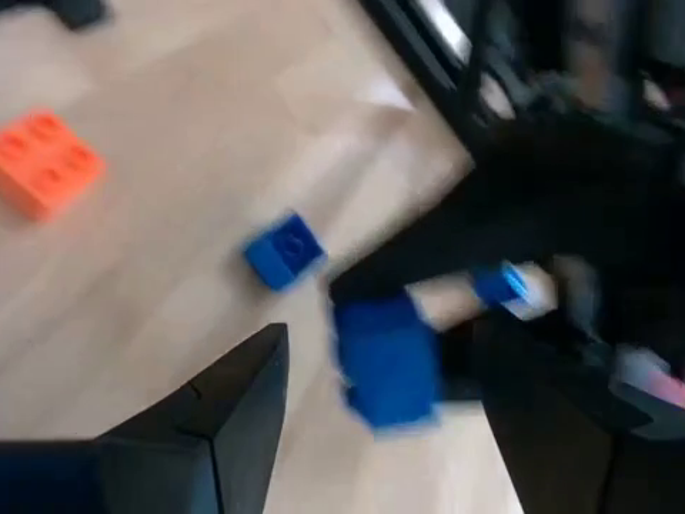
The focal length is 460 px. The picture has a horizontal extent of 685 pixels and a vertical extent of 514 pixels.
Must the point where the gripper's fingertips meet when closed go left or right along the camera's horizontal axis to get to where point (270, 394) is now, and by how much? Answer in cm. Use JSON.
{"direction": "left", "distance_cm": 2.1}

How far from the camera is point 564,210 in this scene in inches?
4.50

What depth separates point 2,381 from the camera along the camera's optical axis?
157 millimetres

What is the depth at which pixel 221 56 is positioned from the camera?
0.281 m

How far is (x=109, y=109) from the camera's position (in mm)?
217

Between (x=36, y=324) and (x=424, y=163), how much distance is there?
1.068ft

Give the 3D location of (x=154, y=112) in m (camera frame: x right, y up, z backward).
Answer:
(-0.096, 0.074, -0.235)

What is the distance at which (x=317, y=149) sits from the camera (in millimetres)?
316

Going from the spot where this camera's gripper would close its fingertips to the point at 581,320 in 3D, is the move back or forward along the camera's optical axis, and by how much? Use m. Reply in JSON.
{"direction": "forward", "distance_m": 0.042}

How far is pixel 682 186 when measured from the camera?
0.118m

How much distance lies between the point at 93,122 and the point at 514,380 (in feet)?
0.690

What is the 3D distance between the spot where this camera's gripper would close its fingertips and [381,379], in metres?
0.012

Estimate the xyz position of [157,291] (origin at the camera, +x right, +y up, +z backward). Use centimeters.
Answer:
(-8.3, -1.6, -20.6)

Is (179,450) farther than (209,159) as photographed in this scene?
No

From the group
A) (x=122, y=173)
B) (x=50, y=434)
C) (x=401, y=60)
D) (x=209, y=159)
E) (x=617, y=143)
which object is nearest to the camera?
(x=617, y=143)

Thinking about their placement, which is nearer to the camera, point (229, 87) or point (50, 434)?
point (50, 434)

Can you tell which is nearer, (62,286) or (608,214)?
(608,214)

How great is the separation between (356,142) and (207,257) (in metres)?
0.168

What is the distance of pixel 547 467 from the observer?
0.071m

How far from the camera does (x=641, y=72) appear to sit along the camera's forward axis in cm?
12.0

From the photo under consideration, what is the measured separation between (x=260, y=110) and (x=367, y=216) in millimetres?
102

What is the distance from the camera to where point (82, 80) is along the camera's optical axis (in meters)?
0.212

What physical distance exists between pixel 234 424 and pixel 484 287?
357 mm

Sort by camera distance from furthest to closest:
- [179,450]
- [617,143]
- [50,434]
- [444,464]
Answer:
[444,464]
[50,434]
[617,143]
[179,450]

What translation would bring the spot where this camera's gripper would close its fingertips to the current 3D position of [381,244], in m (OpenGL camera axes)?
(0.002, 0.022, -0.013)

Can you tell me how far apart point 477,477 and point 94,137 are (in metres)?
0.316

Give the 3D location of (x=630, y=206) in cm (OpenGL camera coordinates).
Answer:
(6.8, 1.2, -11.0)
